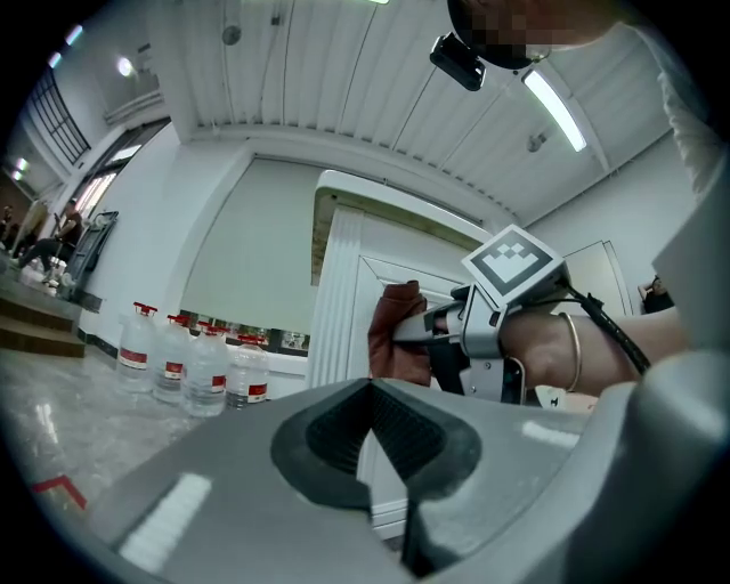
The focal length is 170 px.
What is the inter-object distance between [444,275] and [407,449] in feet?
0.966

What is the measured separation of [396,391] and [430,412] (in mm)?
26

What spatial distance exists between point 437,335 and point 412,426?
0.105 m

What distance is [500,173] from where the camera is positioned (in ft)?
5.932

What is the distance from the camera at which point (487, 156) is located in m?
1.637

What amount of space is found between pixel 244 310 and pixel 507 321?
1628 mm

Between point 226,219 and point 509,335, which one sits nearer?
point 509,335

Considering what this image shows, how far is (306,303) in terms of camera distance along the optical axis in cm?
143.3

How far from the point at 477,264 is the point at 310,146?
2.462 m

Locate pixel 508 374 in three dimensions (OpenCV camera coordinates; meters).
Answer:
(0.117, 0.068, 0.111)

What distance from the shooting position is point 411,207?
0.945 feet

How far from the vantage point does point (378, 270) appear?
26.3 centimetres

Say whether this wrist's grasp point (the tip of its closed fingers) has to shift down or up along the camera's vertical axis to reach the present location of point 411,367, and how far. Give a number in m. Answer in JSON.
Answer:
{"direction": "down", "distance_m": 0.035}

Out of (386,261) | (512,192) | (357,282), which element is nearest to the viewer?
(357,282)

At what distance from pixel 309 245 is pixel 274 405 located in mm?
1652

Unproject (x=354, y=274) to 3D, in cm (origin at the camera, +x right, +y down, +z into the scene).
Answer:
(-1.8, -2.7, 24.7)

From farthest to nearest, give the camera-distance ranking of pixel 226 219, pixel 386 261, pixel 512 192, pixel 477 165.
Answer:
pixel 512 192 → pixel 477 165 → pixel 226 219 → pixel 386 261

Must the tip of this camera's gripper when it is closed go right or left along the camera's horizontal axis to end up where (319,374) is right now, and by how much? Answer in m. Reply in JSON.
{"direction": "left", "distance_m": 0.065}

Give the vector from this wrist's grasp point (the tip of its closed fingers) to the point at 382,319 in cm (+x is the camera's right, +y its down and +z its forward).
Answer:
(1.2, -2.0, 9.9)

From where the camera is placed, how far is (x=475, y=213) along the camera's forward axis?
2.344 meters

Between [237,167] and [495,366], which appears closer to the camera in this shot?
[495,366]

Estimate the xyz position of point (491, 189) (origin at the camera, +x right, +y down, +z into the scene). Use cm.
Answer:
(195.2, -161.7, 211.3)

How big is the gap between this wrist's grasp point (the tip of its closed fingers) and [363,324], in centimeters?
12.3

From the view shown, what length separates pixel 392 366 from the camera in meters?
0.199

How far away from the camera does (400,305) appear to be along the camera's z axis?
206 mm

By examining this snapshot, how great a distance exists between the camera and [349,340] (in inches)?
8.64

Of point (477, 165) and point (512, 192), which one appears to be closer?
point (477, 165)
